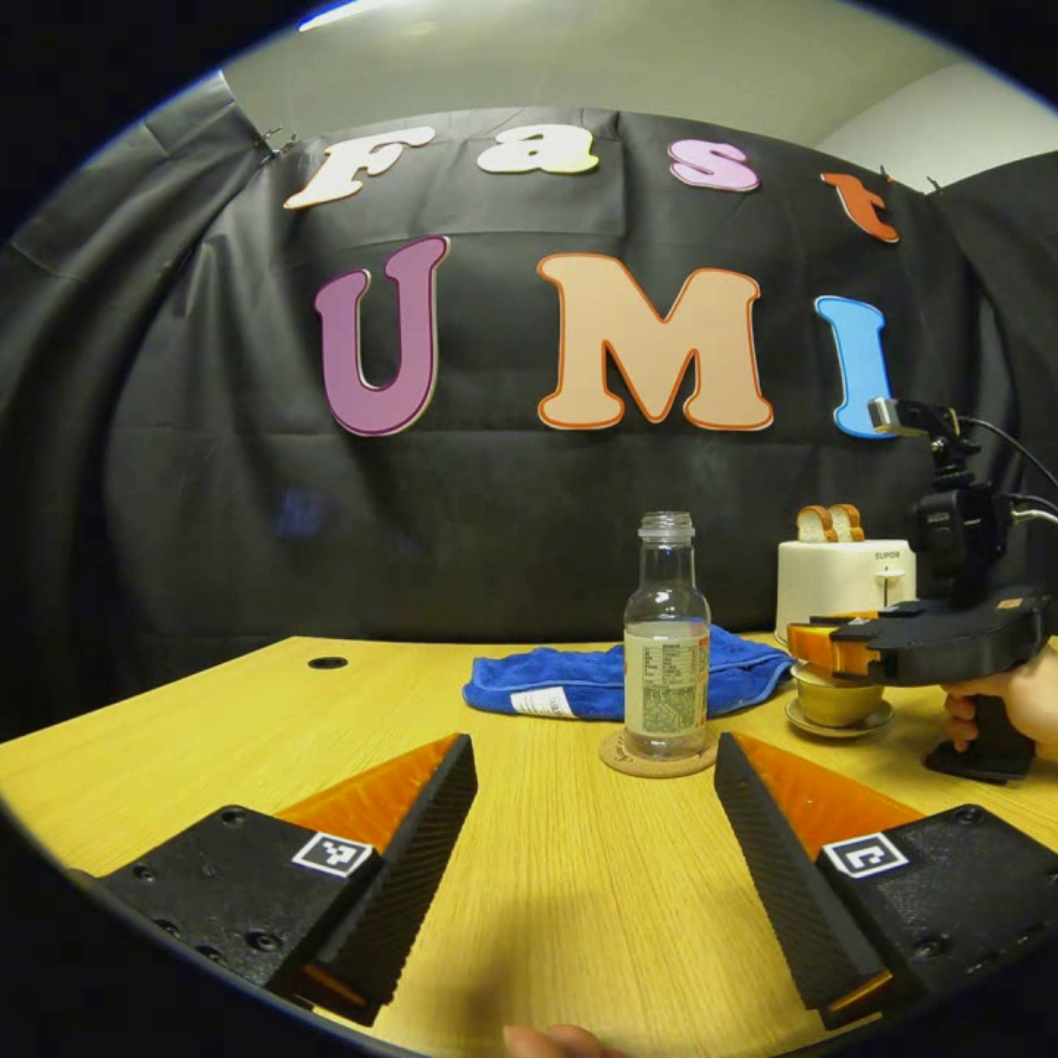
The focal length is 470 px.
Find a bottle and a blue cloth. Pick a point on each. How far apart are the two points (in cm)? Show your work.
Bottle: pixel (667, 612), depth ≈ 30.7 cm
Blue cloth: pixel (747, 663), depth ≈ 44.6 cm
Gap across the image ≈ 13.7 cm
Depth gap = 44.6 − 30.7 = 13.9 cm
Total distance = √(gap across the image² + depth gap²) = √(13.7² + 13.9²) = 19.5 cm
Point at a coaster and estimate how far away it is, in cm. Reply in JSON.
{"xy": [654, 769], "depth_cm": 28.9}
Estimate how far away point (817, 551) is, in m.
0.495
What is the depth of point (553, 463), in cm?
62.3
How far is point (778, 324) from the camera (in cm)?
64.3
